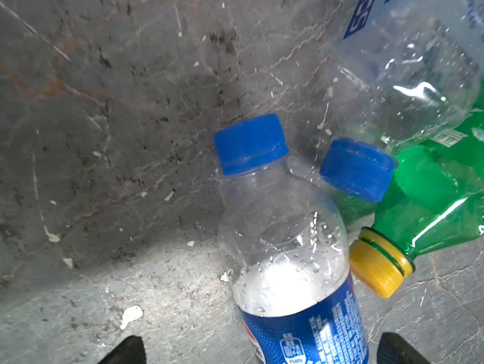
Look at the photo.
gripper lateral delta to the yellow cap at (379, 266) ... right 5.8 centimetres
